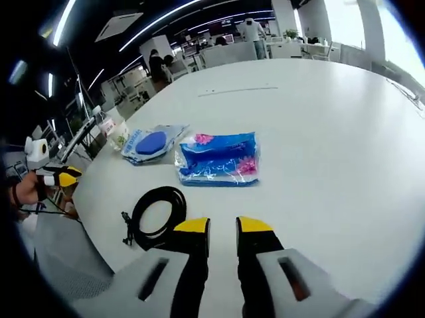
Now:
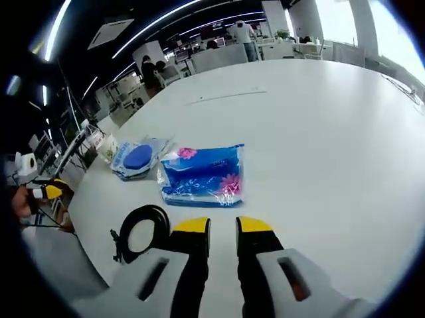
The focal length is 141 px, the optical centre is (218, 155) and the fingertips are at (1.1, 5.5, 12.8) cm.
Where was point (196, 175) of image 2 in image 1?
[214, 157]
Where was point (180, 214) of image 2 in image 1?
[196, 195]
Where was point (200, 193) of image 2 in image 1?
[218, 174]
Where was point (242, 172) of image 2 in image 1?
[259, 154]
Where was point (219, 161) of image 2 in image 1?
[237, 144]
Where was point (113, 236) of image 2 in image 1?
[124, 219]
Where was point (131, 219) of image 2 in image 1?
[144, 201]
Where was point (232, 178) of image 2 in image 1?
[248, 160]
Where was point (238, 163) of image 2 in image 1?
[255, 146]
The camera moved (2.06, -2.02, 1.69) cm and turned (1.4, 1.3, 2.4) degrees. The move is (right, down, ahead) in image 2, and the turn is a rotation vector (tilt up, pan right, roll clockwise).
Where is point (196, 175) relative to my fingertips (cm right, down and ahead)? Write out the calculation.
Match in image 1: (214, 157)
Lens distortion: small
With the camera's turn undone = (214, 157) rotated by (-1.4, -1.3, -2.4) degrees = (211, 161)
Disparity in x = 211 − 196 = 15 px
Pixels from centre = 211 − 218 = -7 px
Depth = (focal length × move right − pixels from centre × move ahead) ÷ disparity = (141 × 2.06 − (-7) × 1.69) ÷ 15 = (290.46 − (-11.83)) ÷ 15 = 302.29 ÷ 15 = 20.2 cm
Right of the camera ≈ -3.3 cm
Down from the camera ≈ 2.9 cm
From the fingertips = (right, down, depth) − fingertips = (-3.3, 2.9, 20.2) − (1.1, 5.5, 12.8) = (-4.4, -2.6, 7.4) cm
Would the fingertips close on that exact spot? no
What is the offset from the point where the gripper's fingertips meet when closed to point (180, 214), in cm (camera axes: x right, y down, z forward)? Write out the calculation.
Match in image 1: (196, 195)
Lens distortion: too large to triangulate
Depth by eye ≈ 18.2 cm
Right of the camera ≈ -5.5 cm
Down from the camera ≈ 8.5 cm
From the fingertips = (right, down, depth) − fingertips = (-5.5, 8.5, 18.2) − (1.1, 5.5, 12.8) = (-6.6, 3.0, 5.4) cm
Would the fingertips close on that exact spot? no
